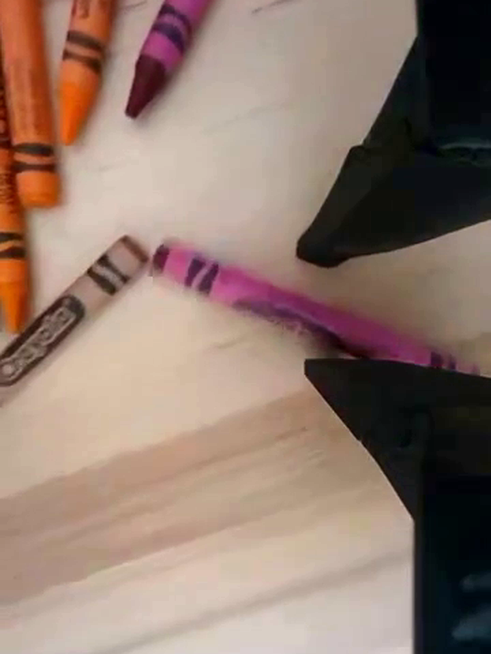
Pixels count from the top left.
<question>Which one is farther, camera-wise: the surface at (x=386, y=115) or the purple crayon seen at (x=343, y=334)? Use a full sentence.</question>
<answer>Depth comparison of the surface at (x=386, y=115) and the purple crayon seen at (x=343, y=334): the farther is the purple crayon seen at (x=343, y=334).</answer>
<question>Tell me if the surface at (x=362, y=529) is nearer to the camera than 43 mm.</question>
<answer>no</answer>
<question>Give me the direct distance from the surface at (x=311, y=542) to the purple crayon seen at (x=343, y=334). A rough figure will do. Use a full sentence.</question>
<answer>The 3D distance between the surface at (x=311, y=542) and the purple crayon seen at (x=343, y=334) comes to 52 mm.</answer>
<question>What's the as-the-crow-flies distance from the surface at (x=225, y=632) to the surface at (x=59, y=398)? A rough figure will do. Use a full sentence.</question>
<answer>The surface at (x=59, y=398) lies at a distance from the surface at (x=225, y=632) of about 71 mm.</answer>
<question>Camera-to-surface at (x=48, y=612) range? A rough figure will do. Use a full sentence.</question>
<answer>Measured from the camera, the surface at (x=48, y=612) is 106 mm away.</answer>
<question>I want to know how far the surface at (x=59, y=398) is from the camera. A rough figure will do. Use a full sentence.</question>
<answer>The surface at (x=59, y=398) is at a depth of 104 mm.</answer>
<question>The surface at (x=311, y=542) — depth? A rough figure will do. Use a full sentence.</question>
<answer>From the lens, the surface at (x=311, y=542) is about 106 mm away.</answer>
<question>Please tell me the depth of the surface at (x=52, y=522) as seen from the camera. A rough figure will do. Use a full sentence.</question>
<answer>The camera sees the surface at (x=52, y=522) at a depth of 105 mm.</answer>
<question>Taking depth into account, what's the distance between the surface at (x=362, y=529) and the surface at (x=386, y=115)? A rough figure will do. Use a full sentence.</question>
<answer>In the real scene, the surface at (x=362, y=529) and the surface at (x=386, y=115) are separated by 90 mm, point to point.</answer>
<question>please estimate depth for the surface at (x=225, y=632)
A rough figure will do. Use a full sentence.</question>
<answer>The surface at (x=225, y=632) lies at roughly 107 mm from the camera.</answer>
